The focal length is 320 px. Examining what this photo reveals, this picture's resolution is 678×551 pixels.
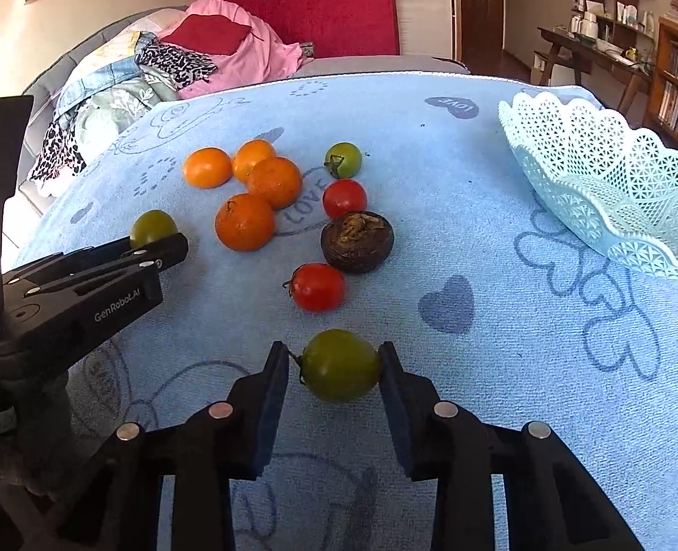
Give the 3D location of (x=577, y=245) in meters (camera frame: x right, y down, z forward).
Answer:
(0.162, -0.020, 0.168)

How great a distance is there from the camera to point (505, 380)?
128 mm

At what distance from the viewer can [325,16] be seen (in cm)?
211.3

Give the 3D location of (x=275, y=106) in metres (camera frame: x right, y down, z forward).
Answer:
(-0.080, -0.215, 0.355)

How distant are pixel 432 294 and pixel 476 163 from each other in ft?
0.464

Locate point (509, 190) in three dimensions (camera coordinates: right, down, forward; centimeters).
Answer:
(13.1, -6.5, 20.9)

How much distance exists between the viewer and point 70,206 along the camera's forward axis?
0.279 meters

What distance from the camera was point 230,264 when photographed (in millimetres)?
193

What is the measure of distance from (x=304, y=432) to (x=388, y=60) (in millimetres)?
2163

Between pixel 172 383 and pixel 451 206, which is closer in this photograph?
pixel 172 383

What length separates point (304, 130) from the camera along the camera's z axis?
0.974ft

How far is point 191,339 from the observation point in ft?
0.530

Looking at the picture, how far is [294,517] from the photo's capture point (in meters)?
0.102

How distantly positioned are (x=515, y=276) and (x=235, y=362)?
16.3 cm

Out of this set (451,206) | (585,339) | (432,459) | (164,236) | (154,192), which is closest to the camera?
(432,459)

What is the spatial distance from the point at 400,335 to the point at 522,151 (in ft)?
0.402

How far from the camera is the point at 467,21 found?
10.763 feet

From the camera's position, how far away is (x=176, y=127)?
356 millimetres

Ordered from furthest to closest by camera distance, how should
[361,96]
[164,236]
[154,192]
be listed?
[361,96] → [154,192] → [164,236]

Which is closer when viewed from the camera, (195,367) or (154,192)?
(195,367)

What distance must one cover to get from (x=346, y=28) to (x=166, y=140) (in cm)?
277.1

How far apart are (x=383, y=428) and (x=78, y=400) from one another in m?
0.184

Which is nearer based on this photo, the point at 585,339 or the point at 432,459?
the point at 432,459
